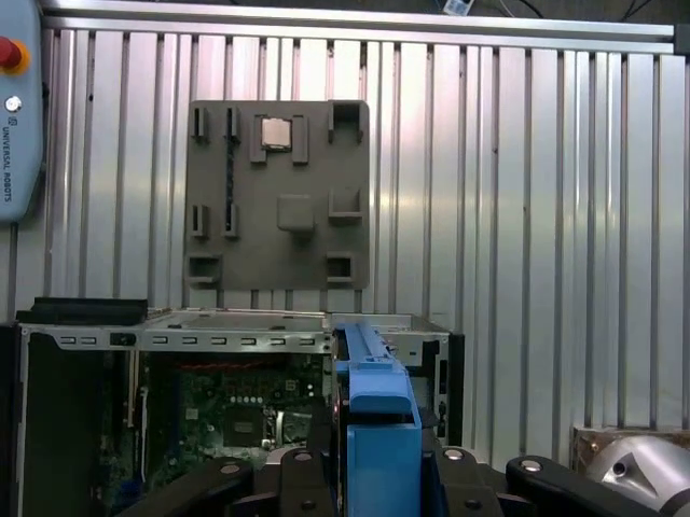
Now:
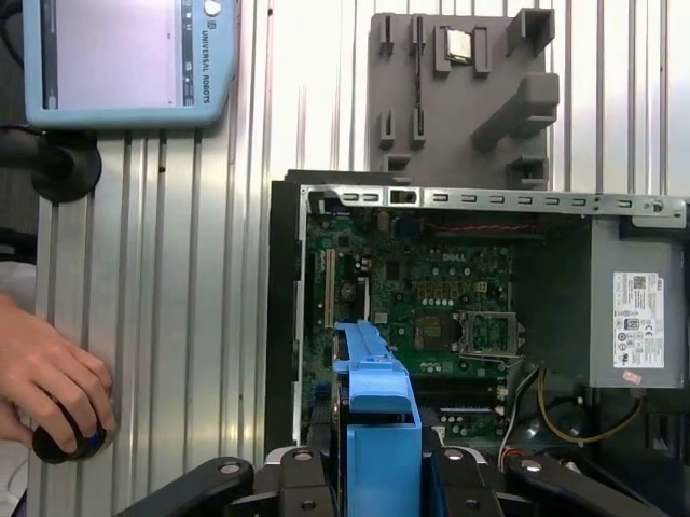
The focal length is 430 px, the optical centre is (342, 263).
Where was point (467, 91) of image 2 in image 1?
[287, 178]
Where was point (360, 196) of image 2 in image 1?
[77, 339]
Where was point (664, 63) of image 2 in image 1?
[496, 145]
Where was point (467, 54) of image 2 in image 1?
[285, 142]
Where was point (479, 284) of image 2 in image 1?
[287, 382]
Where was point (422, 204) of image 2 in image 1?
[141, 346]
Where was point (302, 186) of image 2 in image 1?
[24, 328]
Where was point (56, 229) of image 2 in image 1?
out of view
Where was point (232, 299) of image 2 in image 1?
hidden
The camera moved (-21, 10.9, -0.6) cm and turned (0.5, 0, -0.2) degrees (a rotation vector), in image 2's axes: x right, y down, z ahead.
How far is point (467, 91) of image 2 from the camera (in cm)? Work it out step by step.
Match in image 1: (287, 178)
Lens distortion: small
With the camera's turn undone = (287, 178) rotated by (-0.5, 0, 0.2) degrees = (287, 182)
Disparity in x = 287 - 467 = -180 px
Pixels from centre = 287 - 342 = -55 px
Depth = (focal length · move right - pixels from centre · move ahead) / disparity = (430 · (-21) - (-55) · (-0.6)) / (-180) = (-9030 - 33) / (-180) = -9063 / (-180) = 50.4 cm
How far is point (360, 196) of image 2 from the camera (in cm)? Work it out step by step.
Match in image 1: (77, 339)
Lens distortion: small
With the camera's turn undone = (77, 339) rotated by (-0.5, 0, 0.2) degrees = (76, 342)
Disparity in x = 76 - 360 = -284 px
Pixels from centre = 76 - 342 = -266 px
Depth = (focal length · move right - pixels from centre · move ahead) / disparity = (430 · (-21) - (-266) · (-0.6)) / (-284) = (-9030 - 159.6) / (-284) = -9189.6 / (-284) = 32.4 cm
